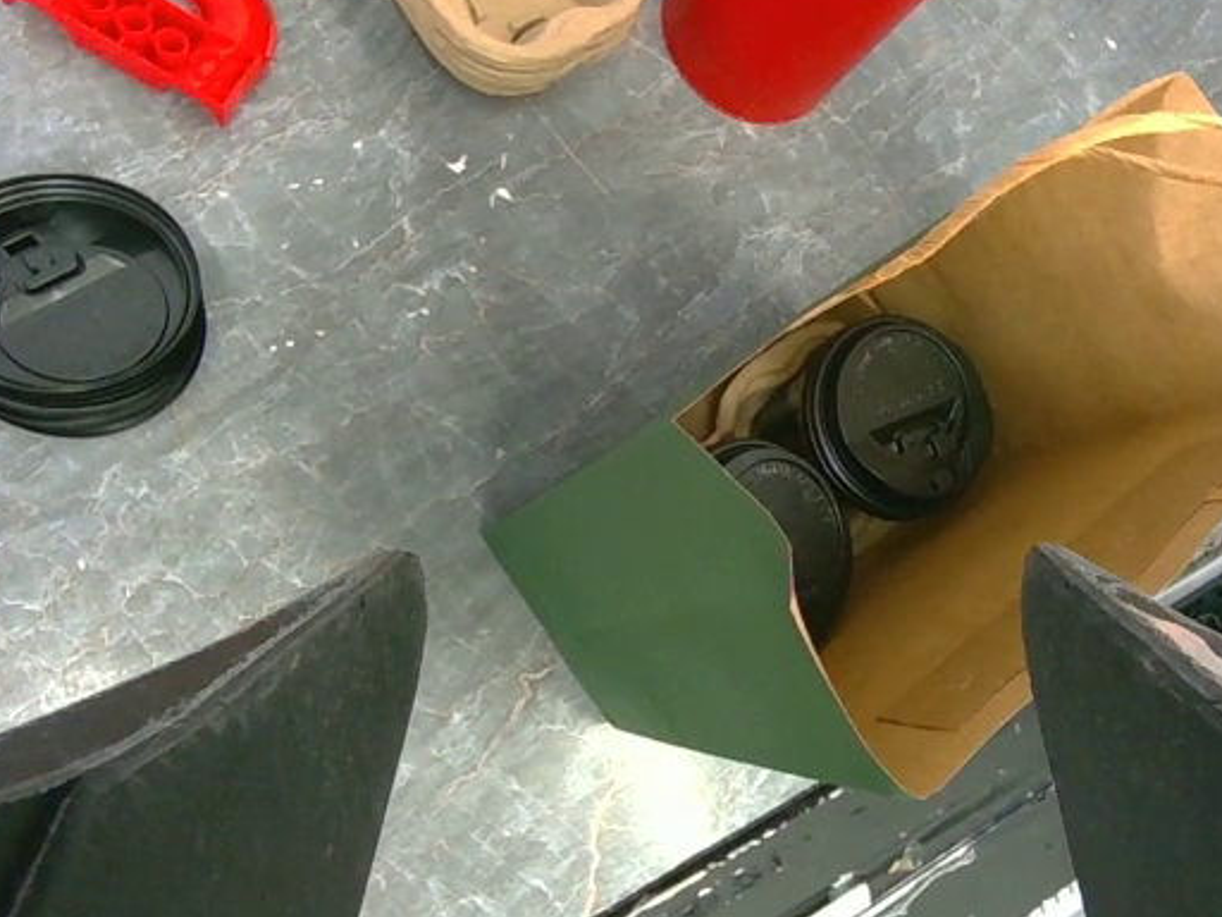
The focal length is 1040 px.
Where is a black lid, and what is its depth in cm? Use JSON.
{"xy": [51, 275], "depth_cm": 38.7}
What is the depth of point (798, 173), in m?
0.575
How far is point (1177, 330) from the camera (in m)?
0.365
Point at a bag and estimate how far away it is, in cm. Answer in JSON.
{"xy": [1113, 275], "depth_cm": 37.5}
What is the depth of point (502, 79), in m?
0.458
